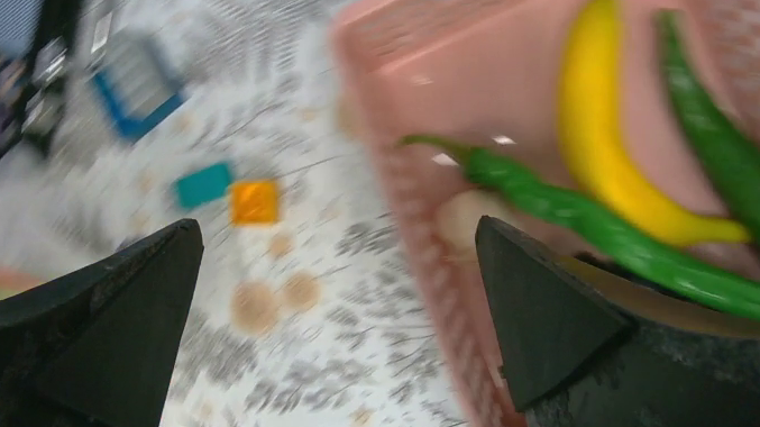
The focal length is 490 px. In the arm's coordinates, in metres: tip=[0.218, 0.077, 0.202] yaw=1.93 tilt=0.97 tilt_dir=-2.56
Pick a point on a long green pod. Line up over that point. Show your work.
Long green pod: pixel (711, 285)
Spot straight below the gripper: (413, 217)
Offset right in the picture ≈ 0.146 m
Offset up in the picture ≈ -0.035 m
Picture right, in the arm's axes = (cos(yaw), sin(yaw)) = (cos(1.93), sin(1.93)) = (-0.352, 0.936)
Picture up, in the arm's axes = (-sin(yaw), cos(yaw)) = (-0.936, -0.352)
Move = offset right × picture right + offset up × picture up = 0.146 × (-0.352, 0.936) + (-0.035) × (-0.936, -0.352) = (-0.019, 0.149) m
New position = tip + move = (0.218, 0.077) + (-0.019, 0.149) = (0.199, 0.226) m
Distance to move = √((-0.019)² + 0.149²) = 0.150 m
Already lined up (within 0.02 m)? 0.150 ≥ 0.02, so no
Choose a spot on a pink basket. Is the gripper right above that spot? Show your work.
Pink basket: pixel (449, 58)
Spot straight below the gripper: (413, 217)
Offset right in the picture ≈ 0.015 m
Offset up in the picture ≈ 0.108 m
Picture right, in the arm's axes = (cos(yaw), sin(yaw)) = (cos(1.93), sin(1.93)) = (-0.352, 0.936)
Picture up, in the arm's axes = (-sin(yaw), cos(yaw)) = (-0.936, -0.352)
Move = offset right × picture right + offset up × picture up = 0.015 × (-0.352, 0.936) + 0.108 × (-0.936, -0.352) = (-0.106, -0.024) m
New position = tip + move = (0.218, 0.077) + (-0.106, -0.024) = (0.112, 0.053) m
Distance to move = √((-0.106)² + (-0.024)²) = 0.109 m
Lined up (within 0.02 m)? 0.109 ≥ 0.02, so no
